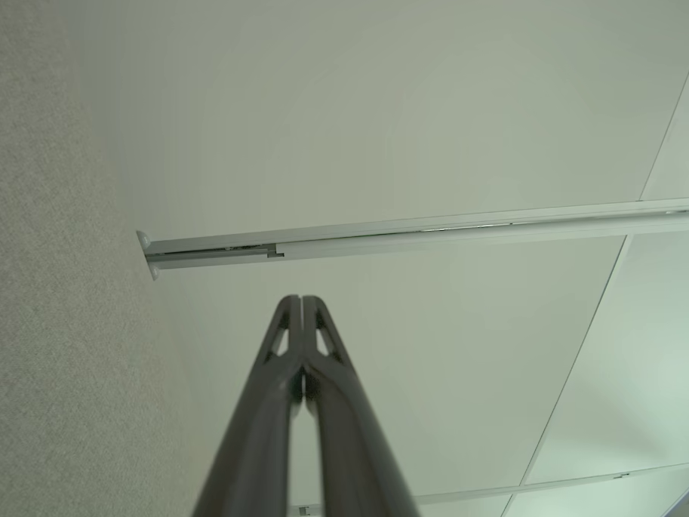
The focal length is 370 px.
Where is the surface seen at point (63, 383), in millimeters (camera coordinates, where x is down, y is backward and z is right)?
(79, -212, -178)

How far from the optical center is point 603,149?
775mm

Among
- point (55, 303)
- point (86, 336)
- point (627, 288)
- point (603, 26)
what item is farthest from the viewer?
point (627, 288)

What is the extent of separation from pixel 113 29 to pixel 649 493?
2.154 meters

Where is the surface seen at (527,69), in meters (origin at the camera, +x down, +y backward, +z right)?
(-0.329, -0.682, 0.320)

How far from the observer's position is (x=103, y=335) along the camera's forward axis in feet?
0.889

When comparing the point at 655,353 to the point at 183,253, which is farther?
the point at 655,353

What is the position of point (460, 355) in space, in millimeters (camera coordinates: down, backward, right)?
(254, -984, 305)

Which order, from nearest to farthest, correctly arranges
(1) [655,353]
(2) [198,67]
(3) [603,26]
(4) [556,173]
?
(2) [198,67], (3) [603,26], (4) [556,173], (1) [655,353]

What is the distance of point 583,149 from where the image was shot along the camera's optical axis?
76.8 cm

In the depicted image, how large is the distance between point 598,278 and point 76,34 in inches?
45.75

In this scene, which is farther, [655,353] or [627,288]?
[655,353]

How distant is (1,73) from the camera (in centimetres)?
20.0

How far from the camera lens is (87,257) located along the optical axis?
0.872 feet

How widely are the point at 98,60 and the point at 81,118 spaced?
372 mm

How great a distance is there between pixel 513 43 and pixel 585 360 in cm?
85.3

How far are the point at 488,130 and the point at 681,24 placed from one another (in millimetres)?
374

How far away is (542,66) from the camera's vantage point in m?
0.683

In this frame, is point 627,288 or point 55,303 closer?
point 55,303

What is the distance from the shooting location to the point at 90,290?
26.2 centimetres

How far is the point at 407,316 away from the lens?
0.899 m

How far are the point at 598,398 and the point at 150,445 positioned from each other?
4.219 ft

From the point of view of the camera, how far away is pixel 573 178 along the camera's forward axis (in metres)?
0.794
